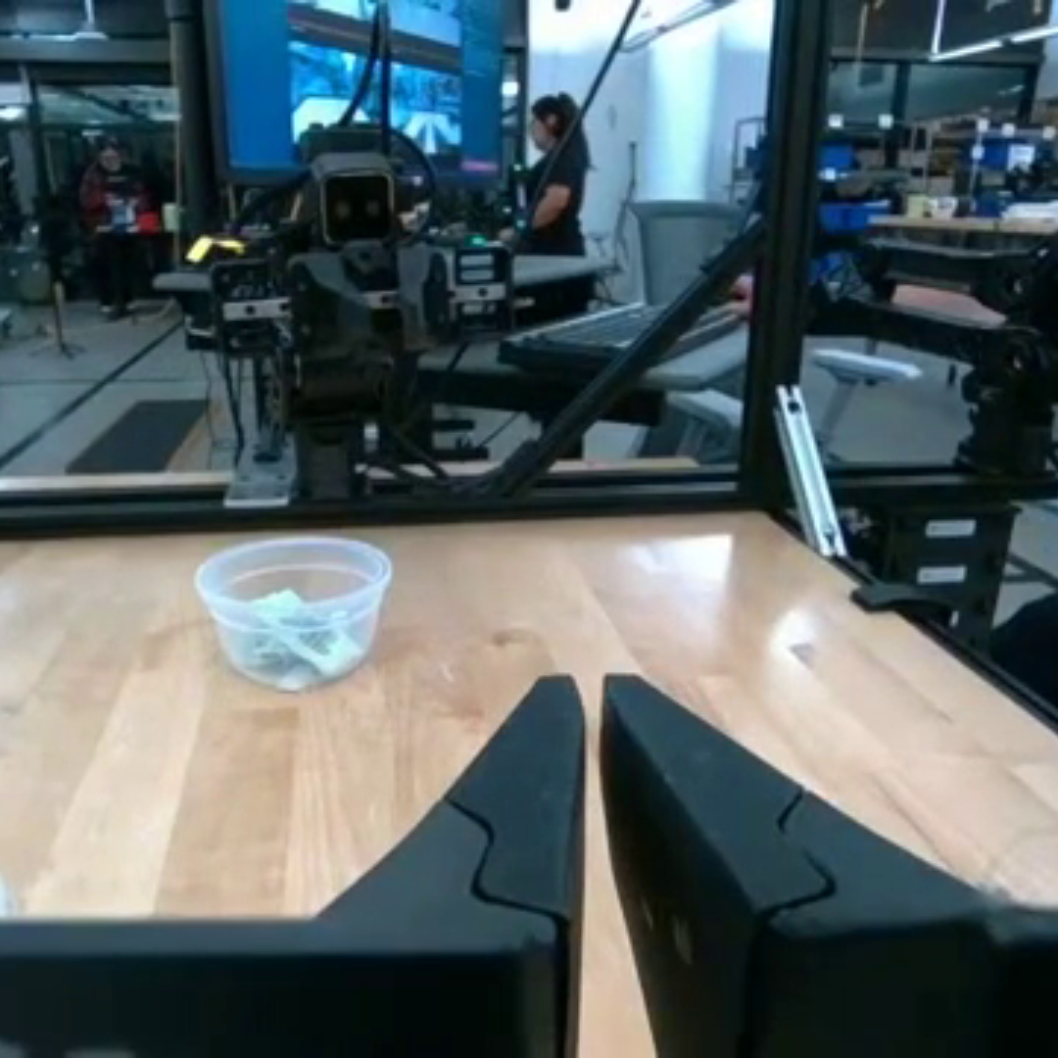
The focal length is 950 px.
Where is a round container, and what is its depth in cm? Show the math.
Position in the image: (268, 603)
Opposite edges: (213, 614), (377, 614)
Size in the image = 377 - 213 = 164 px
True size: about 8.7 cm
Distance = focal length * true size / size in the image = 950 * 8.7 / 164 = 50.4 cm
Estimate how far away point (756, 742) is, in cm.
46.6
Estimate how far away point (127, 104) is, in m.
4.60
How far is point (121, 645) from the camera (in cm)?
55.9
